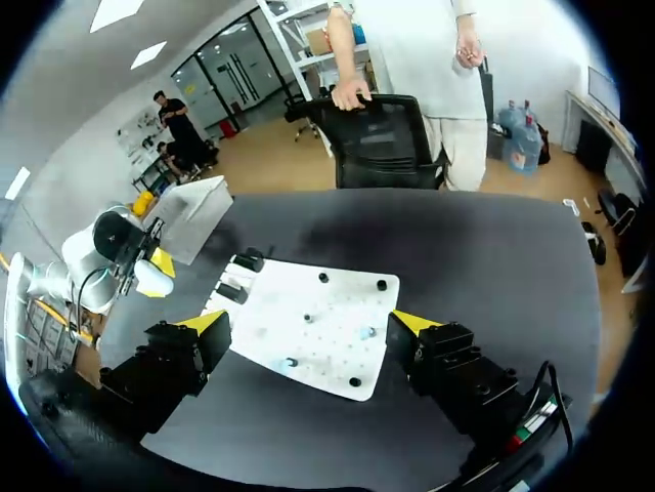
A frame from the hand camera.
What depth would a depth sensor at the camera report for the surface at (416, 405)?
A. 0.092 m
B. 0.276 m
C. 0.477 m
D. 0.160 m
D.
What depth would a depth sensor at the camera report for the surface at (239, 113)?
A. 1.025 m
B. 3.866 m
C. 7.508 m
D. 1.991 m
B.
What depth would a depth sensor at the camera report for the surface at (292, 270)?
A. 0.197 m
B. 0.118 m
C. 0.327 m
C.
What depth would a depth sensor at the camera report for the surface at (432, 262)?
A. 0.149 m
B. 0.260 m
B.
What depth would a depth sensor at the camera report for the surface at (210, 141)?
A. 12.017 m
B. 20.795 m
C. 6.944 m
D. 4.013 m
D.
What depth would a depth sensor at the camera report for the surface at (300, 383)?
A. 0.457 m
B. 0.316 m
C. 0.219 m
C.
